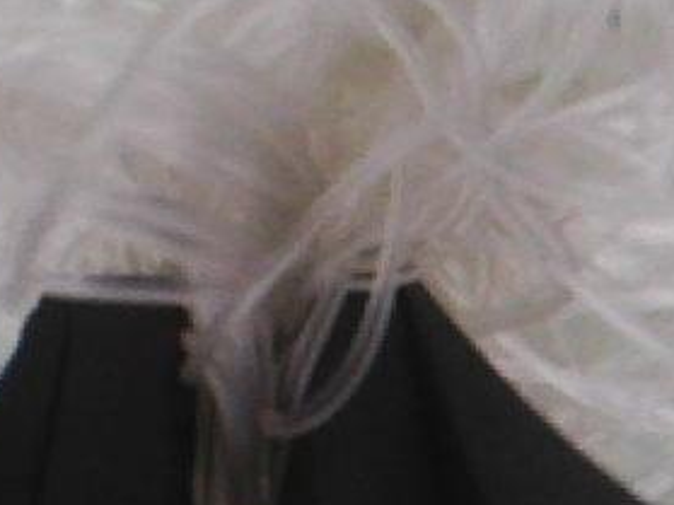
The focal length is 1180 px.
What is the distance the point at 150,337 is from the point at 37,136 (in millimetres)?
44

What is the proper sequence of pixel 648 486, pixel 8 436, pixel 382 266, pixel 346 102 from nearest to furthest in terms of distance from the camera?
pixel 8 436 → pixel 382 266 → pixel 346 102 → pixel 648 486

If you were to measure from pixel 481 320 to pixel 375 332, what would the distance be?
0.04 m

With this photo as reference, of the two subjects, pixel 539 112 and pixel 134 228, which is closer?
pixel 134 228

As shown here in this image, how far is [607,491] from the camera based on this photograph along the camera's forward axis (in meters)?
0.09

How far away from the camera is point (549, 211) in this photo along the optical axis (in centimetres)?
15.3

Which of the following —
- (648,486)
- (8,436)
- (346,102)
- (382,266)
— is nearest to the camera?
(8,436)

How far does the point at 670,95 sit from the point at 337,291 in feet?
0.26

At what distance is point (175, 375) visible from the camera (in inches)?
3.92

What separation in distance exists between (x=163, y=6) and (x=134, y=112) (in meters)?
0.03

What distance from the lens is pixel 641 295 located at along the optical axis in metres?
0.16

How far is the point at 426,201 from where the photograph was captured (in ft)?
0.43

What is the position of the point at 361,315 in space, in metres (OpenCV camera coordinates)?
(0.002, 0.006, 0.111)

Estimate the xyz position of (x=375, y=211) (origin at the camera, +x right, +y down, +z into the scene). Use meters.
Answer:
(0.004, -0.004, 0.123)

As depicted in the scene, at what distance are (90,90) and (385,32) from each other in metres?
0.04

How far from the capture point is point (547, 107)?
0.523ft

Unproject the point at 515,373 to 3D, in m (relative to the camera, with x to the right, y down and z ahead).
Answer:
(0.022, 0.015, 0.152)

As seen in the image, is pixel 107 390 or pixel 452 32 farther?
pixel 452 32

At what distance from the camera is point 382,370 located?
0.10 meters

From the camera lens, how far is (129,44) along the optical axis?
0.13m

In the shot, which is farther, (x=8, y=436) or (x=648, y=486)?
(x=648, y=486)

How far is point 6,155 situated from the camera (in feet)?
0.46

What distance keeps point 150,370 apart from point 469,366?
0.03 metres
